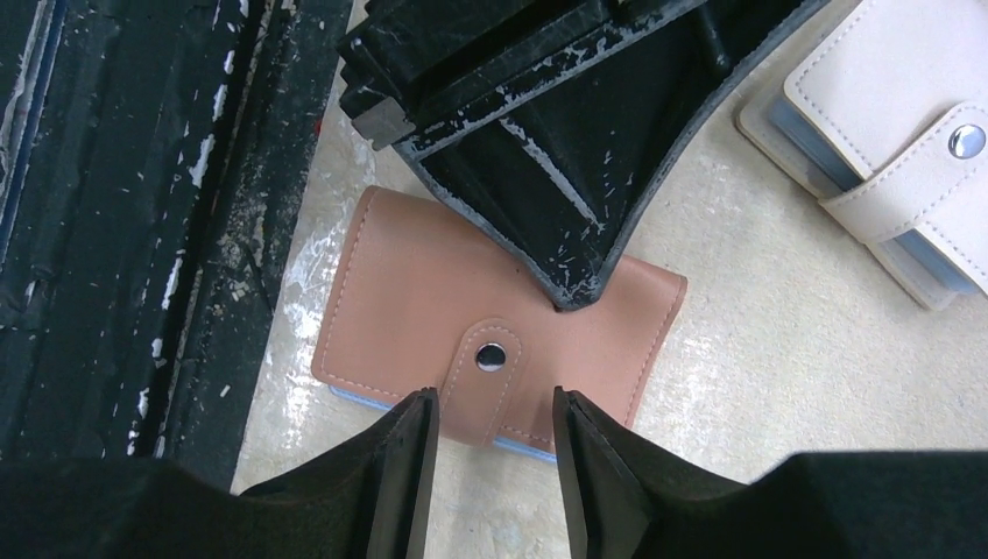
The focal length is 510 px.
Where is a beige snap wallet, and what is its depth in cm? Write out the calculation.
Position in the image: (444, 320)
Endpoints: (333, 289), (645, 378)
Size in pixels = √((645 - 333)² + (378 - 289)²) = 324 px
Real size ≈ 10.3 cm
Distance = focal length · real size / size in pixels = 510 · 10.3 / 324 = 16.2 cm
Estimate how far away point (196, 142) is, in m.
0.179
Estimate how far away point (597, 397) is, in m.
0.163
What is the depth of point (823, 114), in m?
0.156
